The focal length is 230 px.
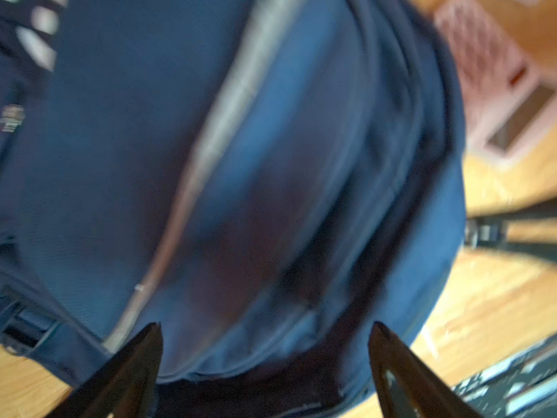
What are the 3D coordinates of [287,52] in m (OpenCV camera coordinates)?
(0.003, -0.052, 0.083)

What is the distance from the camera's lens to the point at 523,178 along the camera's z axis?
0.290 metres

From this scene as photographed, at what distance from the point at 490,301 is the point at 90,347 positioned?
1.347 ft

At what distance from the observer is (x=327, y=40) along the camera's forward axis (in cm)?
8.3

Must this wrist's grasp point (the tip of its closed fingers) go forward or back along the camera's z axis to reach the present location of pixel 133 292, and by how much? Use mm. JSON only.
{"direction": "forward", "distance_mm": 47}

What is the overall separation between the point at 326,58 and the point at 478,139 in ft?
0.765

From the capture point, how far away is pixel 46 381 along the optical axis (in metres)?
0.224

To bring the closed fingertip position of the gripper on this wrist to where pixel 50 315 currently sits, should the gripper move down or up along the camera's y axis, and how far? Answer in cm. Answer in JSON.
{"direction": "down", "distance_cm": 3.0}

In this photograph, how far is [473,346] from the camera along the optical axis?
295 millimetres

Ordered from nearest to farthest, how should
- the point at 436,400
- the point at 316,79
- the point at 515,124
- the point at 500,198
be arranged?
1. the point at 436,400
2. the point at 316,79
3. the point at 515,124
4. the point at 500,198

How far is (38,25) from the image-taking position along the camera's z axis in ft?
0.494

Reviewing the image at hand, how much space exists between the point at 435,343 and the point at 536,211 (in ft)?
0.817

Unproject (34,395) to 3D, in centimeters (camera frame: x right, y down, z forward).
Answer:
(-24.4, 17.4, 22.4)

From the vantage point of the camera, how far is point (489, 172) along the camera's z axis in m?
0.283

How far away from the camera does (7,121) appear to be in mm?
145

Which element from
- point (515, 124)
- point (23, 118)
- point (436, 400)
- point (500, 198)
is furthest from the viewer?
point (500, 198)

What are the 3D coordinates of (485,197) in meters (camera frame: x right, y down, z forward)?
(0.236, -0.013, 0.284)

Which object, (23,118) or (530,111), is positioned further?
(530,111)

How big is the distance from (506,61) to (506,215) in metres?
0.252

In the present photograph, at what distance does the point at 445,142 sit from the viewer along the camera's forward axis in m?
0.094

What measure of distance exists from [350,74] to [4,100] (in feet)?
0.720

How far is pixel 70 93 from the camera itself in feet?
0.399

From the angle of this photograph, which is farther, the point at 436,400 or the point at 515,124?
the point at 515,124

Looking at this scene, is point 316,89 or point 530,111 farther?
point 530,111

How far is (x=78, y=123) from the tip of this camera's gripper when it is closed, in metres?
0.145

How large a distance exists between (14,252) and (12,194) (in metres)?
0.041

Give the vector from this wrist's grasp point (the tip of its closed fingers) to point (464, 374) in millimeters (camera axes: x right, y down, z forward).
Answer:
(225, 135, 201)
